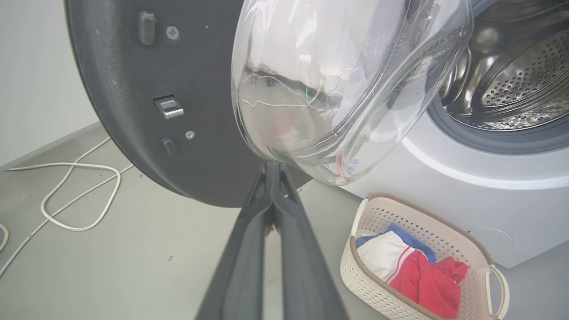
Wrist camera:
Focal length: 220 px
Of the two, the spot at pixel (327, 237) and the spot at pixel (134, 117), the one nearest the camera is the spot at pixel (134, 117).
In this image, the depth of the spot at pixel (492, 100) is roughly 684 millimeters.
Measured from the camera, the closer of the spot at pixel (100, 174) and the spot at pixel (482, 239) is the spot at pixel (482, 239).
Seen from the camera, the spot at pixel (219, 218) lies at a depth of 626 millimeters.
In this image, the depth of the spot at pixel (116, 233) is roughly 561 millimeters.
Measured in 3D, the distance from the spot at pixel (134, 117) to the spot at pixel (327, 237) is 584 millimeters.
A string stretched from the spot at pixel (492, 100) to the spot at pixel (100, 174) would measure 1301 millimeters.
